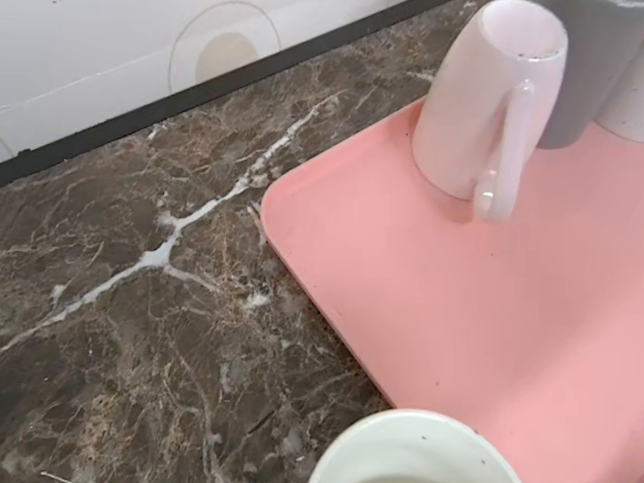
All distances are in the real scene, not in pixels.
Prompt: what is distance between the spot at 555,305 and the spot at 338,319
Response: about 13.8 cm

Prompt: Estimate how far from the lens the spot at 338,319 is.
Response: about 32.0 cm

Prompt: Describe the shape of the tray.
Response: The tray is flat with straight sides and a rounded corner.

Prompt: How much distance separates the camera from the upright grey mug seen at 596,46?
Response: about 33.9 cm

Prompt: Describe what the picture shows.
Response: A pink tray holding a pale pink mug and other cups sits on a dark brown marble-patterned counter, with the rim of a whitish cup or bowl at the bottom edge.

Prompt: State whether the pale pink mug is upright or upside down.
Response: The pale pink mug is upside down.

